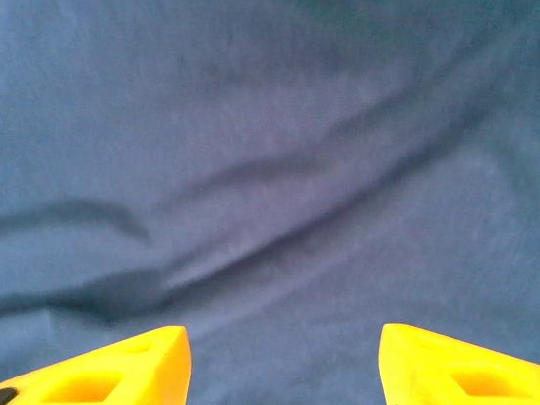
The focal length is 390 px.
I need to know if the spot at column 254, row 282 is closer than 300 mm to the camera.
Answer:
yes
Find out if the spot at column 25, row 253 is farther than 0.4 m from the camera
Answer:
no
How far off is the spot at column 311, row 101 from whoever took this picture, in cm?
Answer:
Roughly 15.2 cm.
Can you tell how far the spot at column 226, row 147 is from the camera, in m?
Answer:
Its depth is about 0.167 m.
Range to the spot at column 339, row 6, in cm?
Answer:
Its depth is about 13.9 cm.
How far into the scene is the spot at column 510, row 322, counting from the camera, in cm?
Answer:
15.8 cm, roughly.
